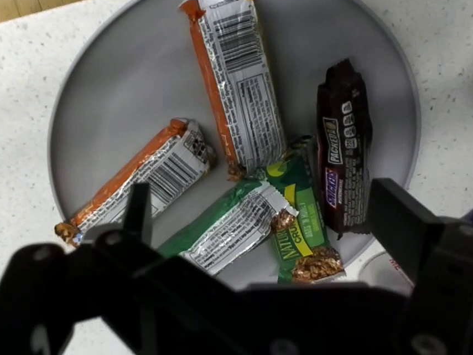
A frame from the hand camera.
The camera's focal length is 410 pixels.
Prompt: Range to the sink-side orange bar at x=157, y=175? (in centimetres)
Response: Roughly 28.0 cm from the viewpoint.

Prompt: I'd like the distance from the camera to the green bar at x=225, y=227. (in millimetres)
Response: The depth is 282 mm.

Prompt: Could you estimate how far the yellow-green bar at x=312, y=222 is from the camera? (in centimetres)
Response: 29.3 cm from the camera.

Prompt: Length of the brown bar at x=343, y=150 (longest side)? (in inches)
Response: It's about 4.9 in long.

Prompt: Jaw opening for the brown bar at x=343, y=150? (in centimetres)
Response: Around 3.2 cm across.

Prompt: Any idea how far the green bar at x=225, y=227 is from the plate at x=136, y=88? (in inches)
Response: My estimate is 4.5 in.

